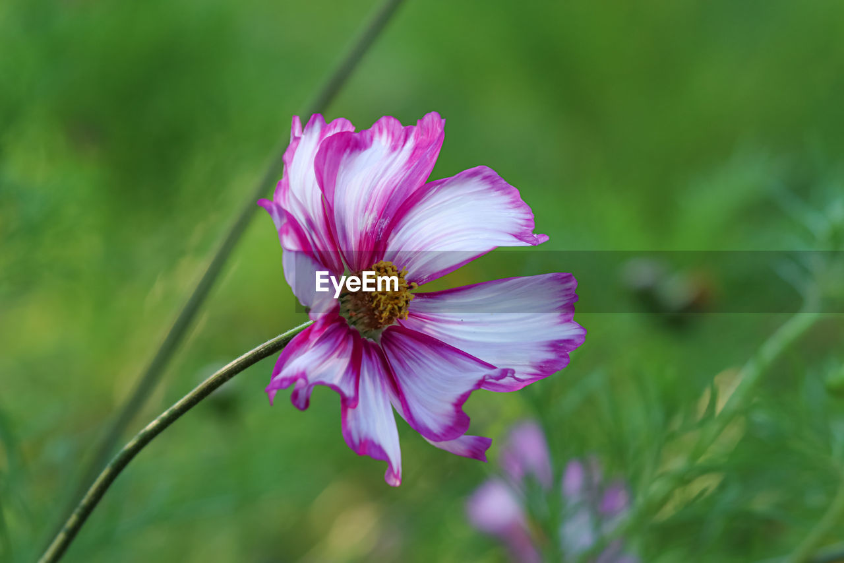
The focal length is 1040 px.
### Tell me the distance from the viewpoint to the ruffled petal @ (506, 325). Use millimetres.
About 192 mm.

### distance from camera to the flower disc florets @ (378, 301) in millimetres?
About 193 mm.

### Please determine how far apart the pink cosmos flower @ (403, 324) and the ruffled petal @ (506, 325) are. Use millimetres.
About 21 mm.

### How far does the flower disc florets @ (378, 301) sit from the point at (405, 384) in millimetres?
About 18 mm.

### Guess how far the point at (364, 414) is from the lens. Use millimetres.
About 171 mm.

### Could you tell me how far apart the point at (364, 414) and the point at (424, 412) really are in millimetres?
About 12 mm.

